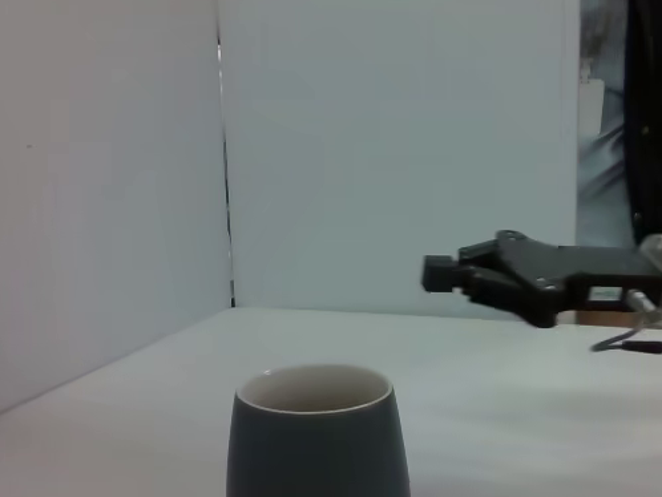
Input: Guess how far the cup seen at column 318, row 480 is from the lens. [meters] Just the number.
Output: 0.369
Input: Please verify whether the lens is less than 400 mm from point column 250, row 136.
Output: No
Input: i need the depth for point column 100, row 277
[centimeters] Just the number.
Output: 73.9
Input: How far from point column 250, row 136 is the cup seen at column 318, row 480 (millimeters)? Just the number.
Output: 621
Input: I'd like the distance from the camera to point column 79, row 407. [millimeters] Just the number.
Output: 649
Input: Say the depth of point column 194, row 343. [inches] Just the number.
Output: 33.0
